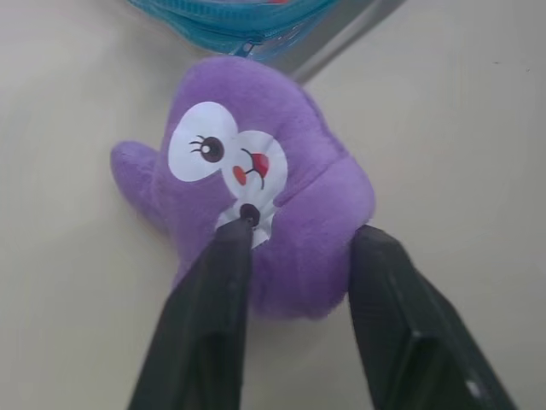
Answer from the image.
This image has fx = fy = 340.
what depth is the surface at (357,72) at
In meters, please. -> Estimated at 0.141 meters.
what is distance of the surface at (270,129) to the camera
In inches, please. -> It's 4.2 inches away.
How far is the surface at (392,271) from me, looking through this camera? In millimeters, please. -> The camera is 71 millimeters from the surface at (392,271).
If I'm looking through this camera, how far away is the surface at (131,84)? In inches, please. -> That's 5.8 inches.
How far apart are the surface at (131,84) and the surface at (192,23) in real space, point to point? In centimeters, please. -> Close to 3.8 centimeters.
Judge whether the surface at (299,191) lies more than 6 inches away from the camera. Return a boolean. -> False
